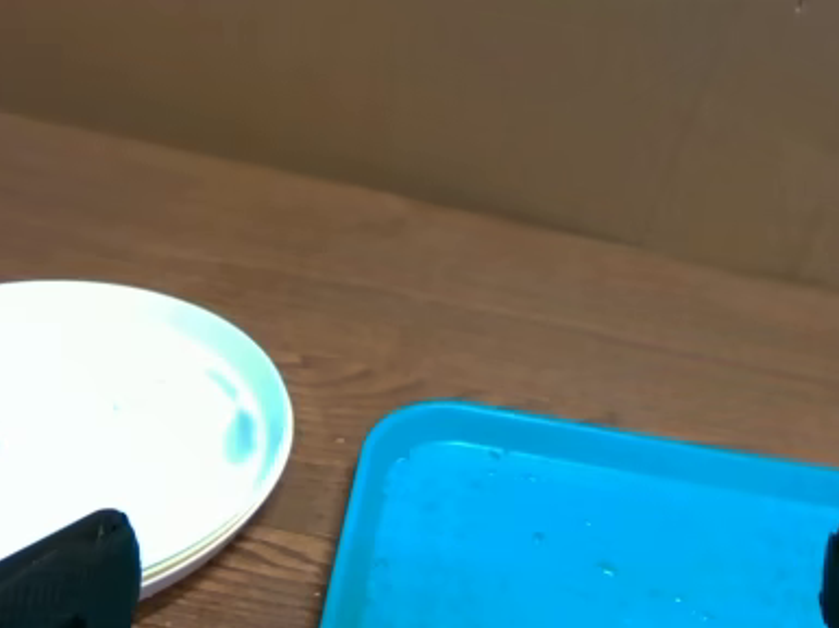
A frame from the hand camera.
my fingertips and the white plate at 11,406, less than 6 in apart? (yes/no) No.
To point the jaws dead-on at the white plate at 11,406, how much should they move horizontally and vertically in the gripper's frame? Left: 8.0 in, then down: 4.1 in.
